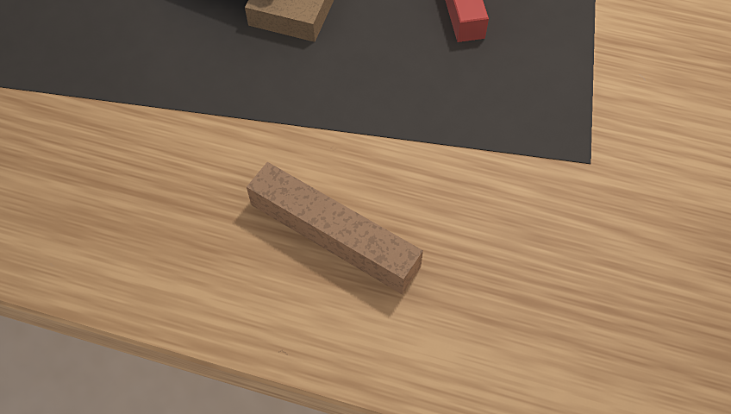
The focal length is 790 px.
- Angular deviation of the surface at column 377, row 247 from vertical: 90°
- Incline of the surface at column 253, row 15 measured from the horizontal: 90°
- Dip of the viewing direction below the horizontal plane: 61°
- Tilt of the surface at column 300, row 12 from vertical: 90°
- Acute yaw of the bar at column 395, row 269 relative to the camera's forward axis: 56°
